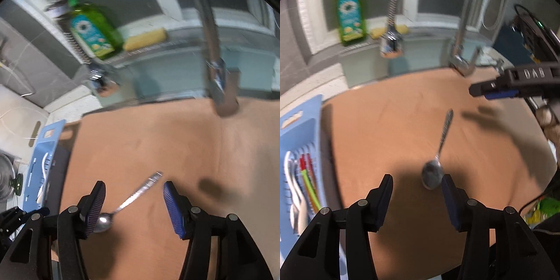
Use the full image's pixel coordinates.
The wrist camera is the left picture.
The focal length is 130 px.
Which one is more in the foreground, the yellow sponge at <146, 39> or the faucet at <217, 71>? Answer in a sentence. I'd say the faucet.
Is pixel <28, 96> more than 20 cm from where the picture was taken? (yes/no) yes
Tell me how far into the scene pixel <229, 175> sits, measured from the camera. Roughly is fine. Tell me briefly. About 15 cm from the camera.
